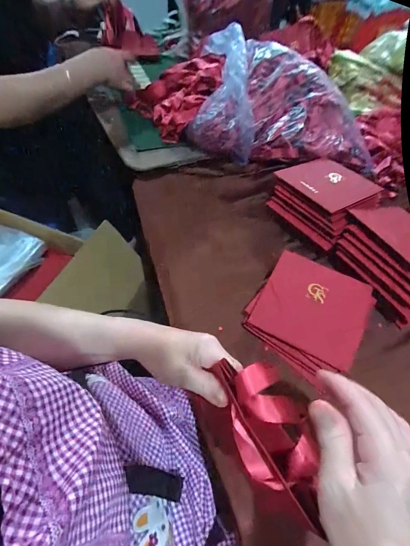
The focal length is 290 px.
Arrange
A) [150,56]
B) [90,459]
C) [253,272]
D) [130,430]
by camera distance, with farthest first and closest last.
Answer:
[150,56], [253,272], [130,430], [90,459]

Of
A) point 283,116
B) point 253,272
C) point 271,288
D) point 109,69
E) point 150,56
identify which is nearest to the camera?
point 271,288

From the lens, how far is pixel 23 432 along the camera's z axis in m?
0.189

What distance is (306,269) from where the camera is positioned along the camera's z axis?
43.7cm

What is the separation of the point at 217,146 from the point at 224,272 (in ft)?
0.859

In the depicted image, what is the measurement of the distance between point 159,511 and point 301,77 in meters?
0.735

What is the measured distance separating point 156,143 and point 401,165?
1.807 feet

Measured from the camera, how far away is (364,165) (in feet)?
1.990

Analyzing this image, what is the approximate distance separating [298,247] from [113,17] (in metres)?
0.777

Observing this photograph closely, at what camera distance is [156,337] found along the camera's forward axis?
0.939 feet

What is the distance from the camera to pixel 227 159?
615 mm

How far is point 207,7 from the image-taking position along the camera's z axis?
82.4 cm

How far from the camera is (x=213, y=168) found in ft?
2.043

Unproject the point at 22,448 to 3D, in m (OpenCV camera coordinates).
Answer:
(-0.116, 0.112, 0.187)

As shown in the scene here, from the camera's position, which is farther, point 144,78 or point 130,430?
point 144,78

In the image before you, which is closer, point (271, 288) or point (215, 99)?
point (271, 288)

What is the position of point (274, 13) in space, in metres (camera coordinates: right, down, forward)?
(0.229, -0.854, 0.959)

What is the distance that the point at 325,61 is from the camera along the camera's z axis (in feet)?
2.375

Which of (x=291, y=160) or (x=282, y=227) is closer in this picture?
(x=282, y=227)

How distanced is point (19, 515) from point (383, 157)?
32.01 inches

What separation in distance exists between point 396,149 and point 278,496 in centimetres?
73.2

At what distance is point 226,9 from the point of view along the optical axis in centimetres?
86.6

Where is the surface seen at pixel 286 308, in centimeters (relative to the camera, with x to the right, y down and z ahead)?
(11.8, 5.1, 42.4)
